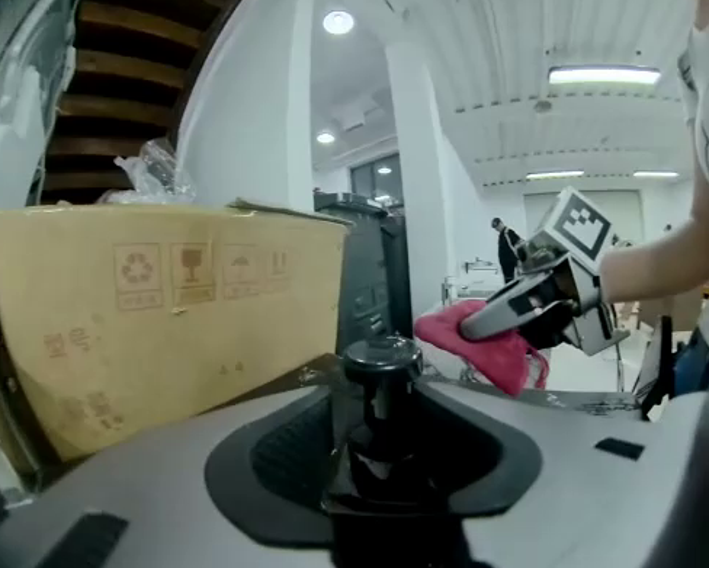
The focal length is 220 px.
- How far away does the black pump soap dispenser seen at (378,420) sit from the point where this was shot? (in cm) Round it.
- 9 cm
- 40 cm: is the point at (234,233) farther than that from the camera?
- no
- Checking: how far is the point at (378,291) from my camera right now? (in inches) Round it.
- 45 in
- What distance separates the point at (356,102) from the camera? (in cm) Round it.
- 312 cm
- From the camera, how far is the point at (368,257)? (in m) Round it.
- 1.09 m
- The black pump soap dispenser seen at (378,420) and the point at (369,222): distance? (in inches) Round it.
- 43 in
